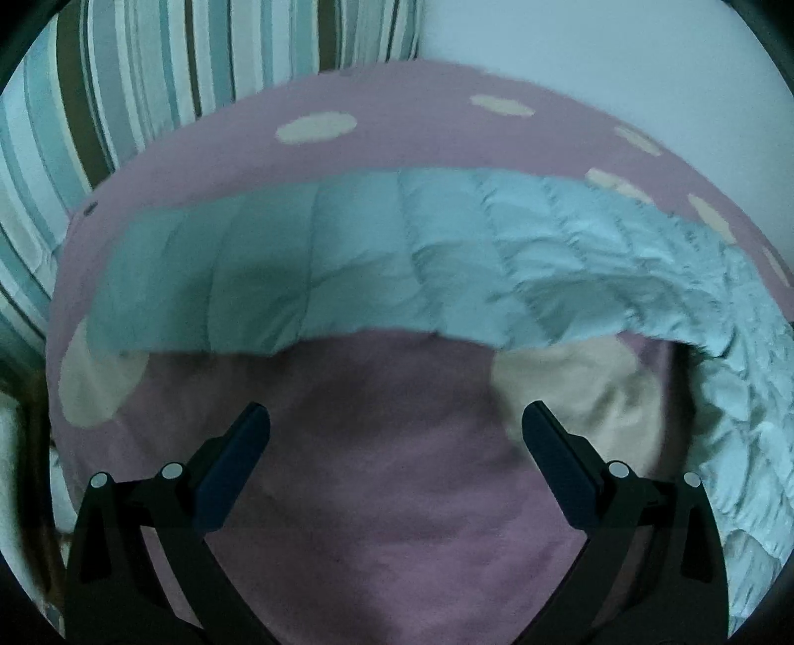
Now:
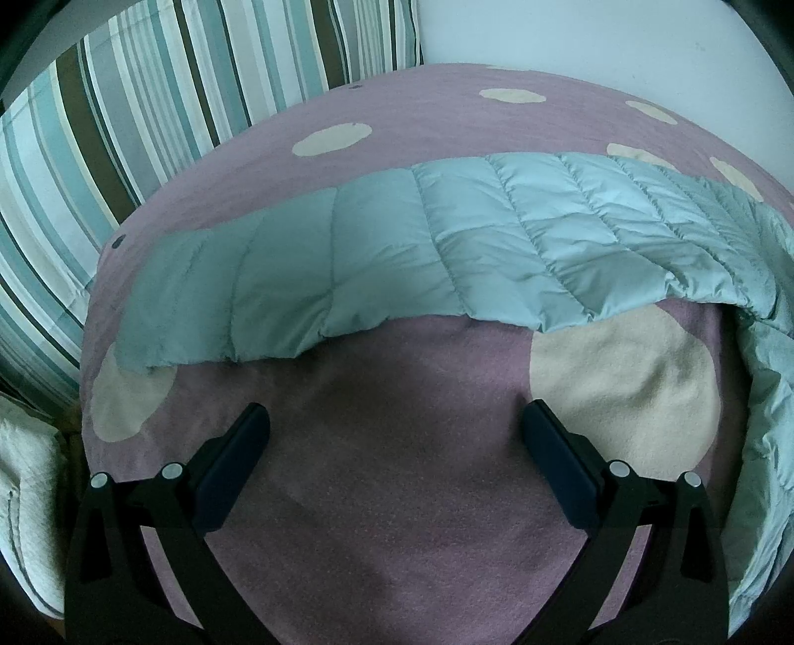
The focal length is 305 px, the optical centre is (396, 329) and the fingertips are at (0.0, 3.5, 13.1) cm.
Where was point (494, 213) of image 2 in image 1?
[471, 229]
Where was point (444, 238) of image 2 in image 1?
[421, 250]
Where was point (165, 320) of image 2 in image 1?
[138, 303]
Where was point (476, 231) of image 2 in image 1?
[452, 246]
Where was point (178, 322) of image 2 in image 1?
[153, 307]
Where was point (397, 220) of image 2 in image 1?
[377, 225]
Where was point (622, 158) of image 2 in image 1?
[600, 188]
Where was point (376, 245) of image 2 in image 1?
[355, 248]
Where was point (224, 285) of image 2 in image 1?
[200, 272]
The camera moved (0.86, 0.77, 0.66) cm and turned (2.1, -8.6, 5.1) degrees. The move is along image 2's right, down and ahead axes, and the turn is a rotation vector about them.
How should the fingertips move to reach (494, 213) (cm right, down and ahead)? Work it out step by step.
Same point in image 1: (471, 229)
Lens distortion: too large to triangulate
Depth by eye: about 15.5 cm
Right of the camera: about 5.4 cm
Down from the camera: about -6.4 cm
From the fingertips = (right, down, depth) - fingertips = (5.4, -6.4, 15.5) - (0.0, 3.5, 13.1) = (5.4, -9.9, 2.4) cm
Between the fingers? no
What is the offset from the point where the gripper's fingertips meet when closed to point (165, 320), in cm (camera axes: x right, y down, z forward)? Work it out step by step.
Same point in image 1: (138, 303)
Lens distortion: too large to triangulate
Depth by eye: about 14.3 cm
Right of the camera: about -13.8 cm
Down from the camera: about -0.5 cm
From the fingertips = (right, down, depth) - fingertips = (-13.8, -0.5, 14.3) - (0.0, 3.5, 13.1) = (-13.8, -4.0, 1.2) cm
Between the fingers? no
